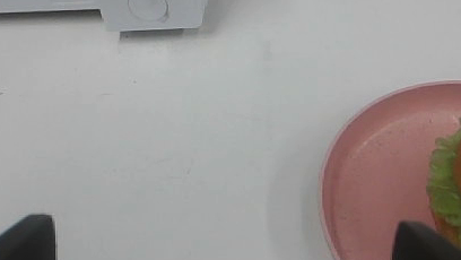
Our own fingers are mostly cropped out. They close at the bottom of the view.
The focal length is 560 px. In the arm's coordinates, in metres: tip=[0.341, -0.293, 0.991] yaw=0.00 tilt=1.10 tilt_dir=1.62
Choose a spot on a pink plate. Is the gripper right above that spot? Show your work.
Pink plate: at (374, 188)
Spot straight below the gripper: below the picture
Gap right in the picture ≈ 0.086 m
Gap up in the picture ≈ 0.166 m
Picture right, in the arm's axes = (cos(yaw), sin(yaw)) = (cos(0.00), sin(0.00)) = (1.000, 0.000)
Picture up, in the arm's axes = (-sin(yaw), cos(yaw)) = (0.000, 1.000)
Move = gap right * picture right + gap up * picture up = 0.086 * (1.000, 0.000) + 0.166 * (0.000, 1.000) = (0.086, 0.166) m
Target = tip + move = (0.341, -0.293) + (0.086, 0.166) = (0.427, -0.127) m
Distance to move = sqrt(0.086^2 + 0.166^2) = 0.187 m
Lined up (within 0.02 m)? 0.187 >= 0.02, so no
